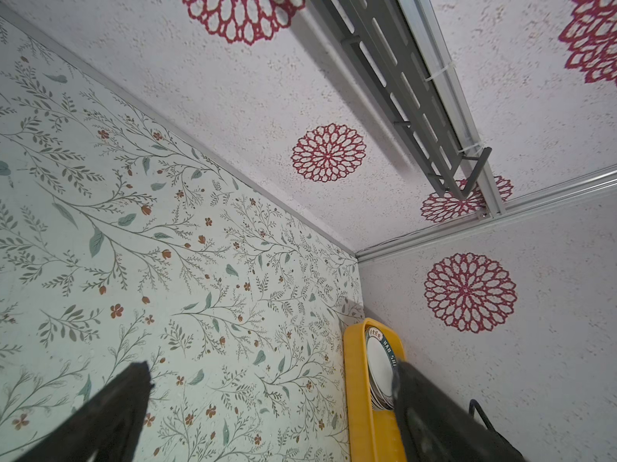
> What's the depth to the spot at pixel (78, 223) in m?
Approx. 0.301 metres
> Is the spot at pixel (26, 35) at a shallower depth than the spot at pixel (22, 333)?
No
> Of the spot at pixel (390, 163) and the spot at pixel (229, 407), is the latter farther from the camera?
No
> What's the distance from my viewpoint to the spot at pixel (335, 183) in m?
Approx. 0.706 metres
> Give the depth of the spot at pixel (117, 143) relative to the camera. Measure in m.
Approx. 0.375 metres
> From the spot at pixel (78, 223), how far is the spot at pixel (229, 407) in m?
Approx. 0.340 metres
